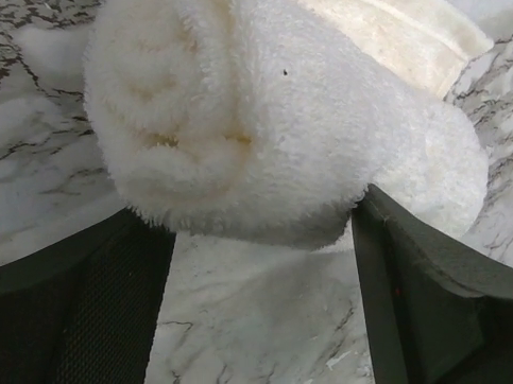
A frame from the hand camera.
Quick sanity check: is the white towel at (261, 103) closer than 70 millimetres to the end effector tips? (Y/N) Y
